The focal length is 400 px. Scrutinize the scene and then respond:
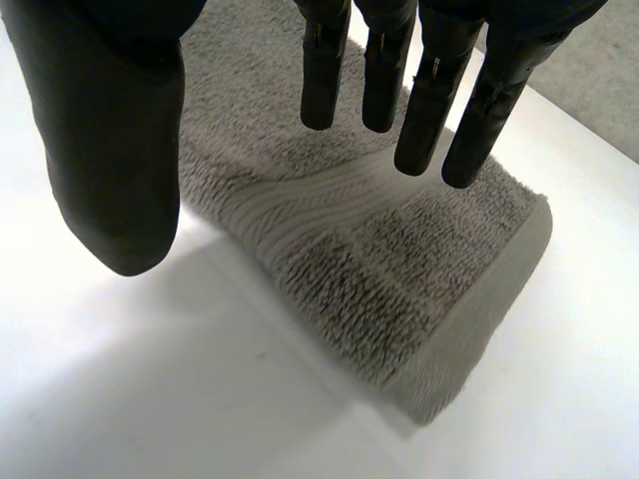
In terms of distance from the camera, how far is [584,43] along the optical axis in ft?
1.56

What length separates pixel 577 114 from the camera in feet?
1.67

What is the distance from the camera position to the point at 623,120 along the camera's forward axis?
48.3 centimetres

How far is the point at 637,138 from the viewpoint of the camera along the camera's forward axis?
0.48 meters

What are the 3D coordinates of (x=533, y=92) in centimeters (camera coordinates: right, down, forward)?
(28.6, -18.9, 51.3)

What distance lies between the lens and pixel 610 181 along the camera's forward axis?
40.9cm

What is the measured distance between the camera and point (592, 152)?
17.69 inches

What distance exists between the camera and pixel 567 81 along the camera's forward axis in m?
0.50

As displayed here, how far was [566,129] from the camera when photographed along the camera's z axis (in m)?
0.47

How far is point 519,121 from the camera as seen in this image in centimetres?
42.5

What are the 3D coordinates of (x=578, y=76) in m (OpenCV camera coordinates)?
(0.333, -0.203, 0.494)
